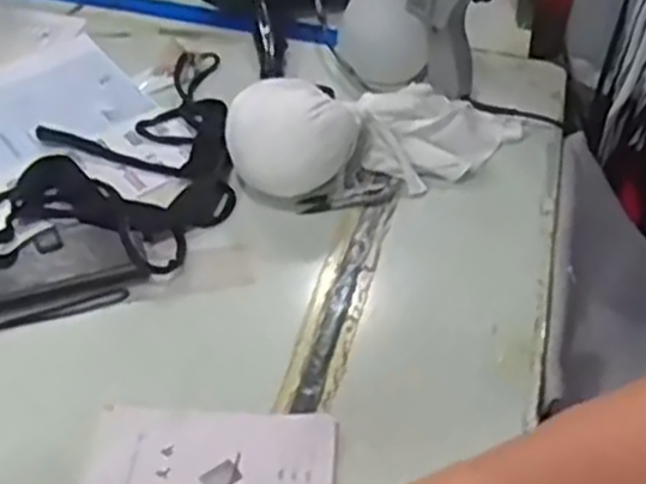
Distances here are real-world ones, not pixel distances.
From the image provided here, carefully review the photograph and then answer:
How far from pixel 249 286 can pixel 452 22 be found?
369 mm

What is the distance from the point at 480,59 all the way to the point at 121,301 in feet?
1.752

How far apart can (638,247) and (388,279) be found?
14.26 inches

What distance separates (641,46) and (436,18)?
24.2 cm

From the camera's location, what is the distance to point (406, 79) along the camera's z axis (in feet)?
3.319

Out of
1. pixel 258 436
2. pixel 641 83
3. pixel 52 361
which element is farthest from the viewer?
pixel 641 83

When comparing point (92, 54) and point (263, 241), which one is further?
point (92, 54)

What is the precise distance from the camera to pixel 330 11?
3.495ft

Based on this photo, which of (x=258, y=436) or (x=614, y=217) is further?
(x=614, y=217)

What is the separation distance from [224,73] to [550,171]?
0.406m

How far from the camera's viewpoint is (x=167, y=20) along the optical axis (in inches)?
42.83

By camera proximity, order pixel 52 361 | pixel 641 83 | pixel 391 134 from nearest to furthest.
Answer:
pixel 52 361
pixel 391 134
pixel 641 83

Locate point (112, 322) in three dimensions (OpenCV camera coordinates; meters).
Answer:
(-0.192, 0.074, 0.772)

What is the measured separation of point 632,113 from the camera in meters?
1.004

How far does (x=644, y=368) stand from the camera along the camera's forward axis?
873 millimetres

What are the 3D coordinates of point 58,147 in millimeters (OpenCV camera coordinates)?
(-283, -100, 909)

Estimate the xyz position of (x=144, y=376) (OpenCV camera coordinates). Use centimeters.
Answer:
(-16.0, 12.1, 76.3)

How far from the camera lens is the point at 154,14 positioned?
1100 millimetres

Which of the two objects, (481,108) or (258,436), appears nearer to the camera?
(258,436)

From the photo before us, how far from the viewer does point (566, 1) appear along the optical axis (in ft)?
3.609

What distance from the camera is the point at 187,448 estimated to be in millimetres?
660

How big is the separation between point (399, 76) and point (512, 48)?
0.643 ft

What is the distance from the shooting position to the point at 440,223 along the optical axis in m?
0.851
